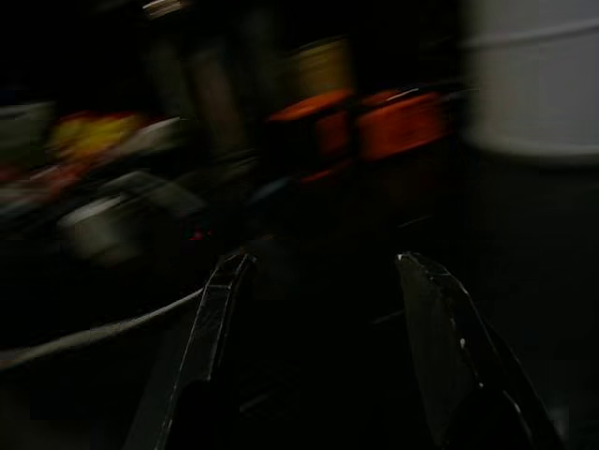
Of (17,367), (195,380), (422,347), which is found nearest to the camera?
(195,380)

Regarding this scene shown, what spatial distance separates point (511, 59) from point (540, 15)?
39 millimetres

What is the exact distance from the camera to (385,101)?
42.9cm

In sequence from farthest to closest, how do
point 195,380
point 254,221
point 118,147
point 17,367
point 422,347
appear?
point 118,147 → point 254,221 → point 17,367 → point 422,347 → point 195,380

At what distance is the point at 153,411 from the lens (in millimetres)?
61

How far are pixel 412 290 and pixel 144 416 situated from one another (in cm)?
6.8

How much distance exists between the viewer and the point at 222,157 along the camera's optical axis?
469 millimetres

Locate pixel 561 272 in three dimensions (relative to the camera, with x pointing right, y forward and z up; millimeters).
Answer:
(142, 205, -28)

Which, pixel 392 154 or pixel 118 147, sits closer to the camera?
pixel 392 154

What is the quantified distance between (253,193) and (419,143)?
19.7 centimetres

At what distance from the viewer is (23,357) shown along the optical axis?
0.26 metres

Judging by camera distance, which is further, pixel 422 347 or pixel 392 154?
pixel 392 154

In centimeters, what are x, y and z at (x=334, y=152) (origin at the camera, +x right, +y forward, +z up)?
(3.9, 43.8, 7.9)

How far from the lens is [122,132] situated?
0.64m

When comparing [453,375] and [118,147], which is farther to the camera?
[118,147]

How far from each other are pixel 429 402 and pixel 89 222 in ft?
0.91

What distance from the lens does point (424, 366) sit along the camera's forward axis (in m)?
0.09

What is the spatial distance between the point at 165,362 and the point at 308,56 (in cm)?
49.5

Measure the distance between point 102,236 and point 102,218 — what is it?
15 millimetres

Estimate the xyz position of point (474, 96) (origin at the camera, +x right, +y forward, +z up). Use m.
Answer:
(0.190, 0.410, 0.135)

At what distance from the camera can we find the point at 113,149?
2.032 ft

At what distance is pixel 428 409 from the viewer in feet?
0.27

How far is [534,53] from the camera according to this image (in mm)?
308
